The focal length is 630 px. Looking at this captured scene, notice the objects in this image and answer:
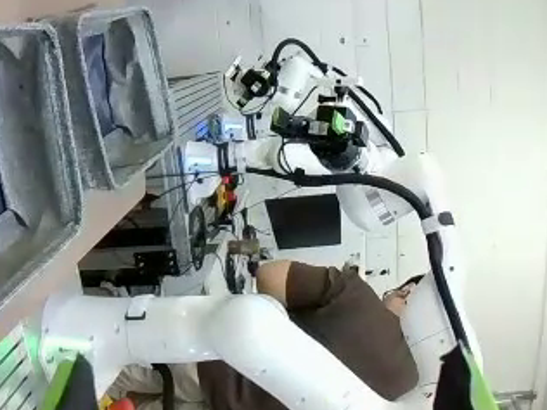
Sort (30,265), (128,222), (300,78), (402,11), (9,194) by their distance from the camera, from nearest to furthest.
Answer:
(30,265)
(9,194)
(300,78)
(128,222)
(402,11)

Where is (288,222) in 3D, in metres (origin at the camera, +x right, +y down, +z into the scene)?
(0.074, 0.084, 3.075)

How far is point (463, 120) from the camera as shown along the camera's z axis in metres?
3.622

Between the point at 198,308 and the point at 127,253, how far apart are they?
48.26 inches

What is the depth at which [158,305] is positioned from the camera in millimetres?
967

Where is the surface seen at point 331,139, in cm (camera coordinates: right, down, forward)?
(9.1, -10.2, 97.5)

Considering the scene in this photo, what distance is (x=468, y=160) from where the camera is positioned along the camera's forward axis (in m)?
3.683

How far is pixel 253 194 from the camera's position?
3.009 meters

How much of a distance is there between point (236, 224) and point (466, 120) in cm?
170.3

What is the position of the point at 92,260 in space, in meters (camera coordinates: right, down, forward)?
(-0.639, 0.197, 2.160)

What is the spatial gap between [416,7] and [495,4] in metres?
0.483

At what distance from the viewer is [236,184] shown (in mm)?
2541

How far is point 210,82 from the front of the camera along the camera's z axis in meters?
2.548

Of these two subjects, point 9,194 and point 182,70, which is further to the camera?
point 182,70

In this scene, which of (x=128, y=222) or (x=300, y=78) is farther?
(x=128, y=222)

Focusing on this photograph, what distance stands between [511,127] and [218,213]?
2.089 meters

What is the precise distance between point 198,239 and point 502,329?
264.8 centimetres

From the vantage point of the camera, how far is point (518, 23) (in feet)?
11.257

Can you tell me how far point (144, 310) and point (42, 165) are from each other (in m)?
0.393

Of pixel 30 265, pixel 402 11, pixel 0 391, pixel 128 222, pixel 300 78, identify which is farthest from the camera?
pixel 402 11

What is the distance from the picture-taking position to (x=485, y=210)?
375.7 cm

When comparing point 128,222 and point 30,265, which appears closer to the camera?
point 30,265

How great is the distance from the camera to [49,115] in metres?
0.615
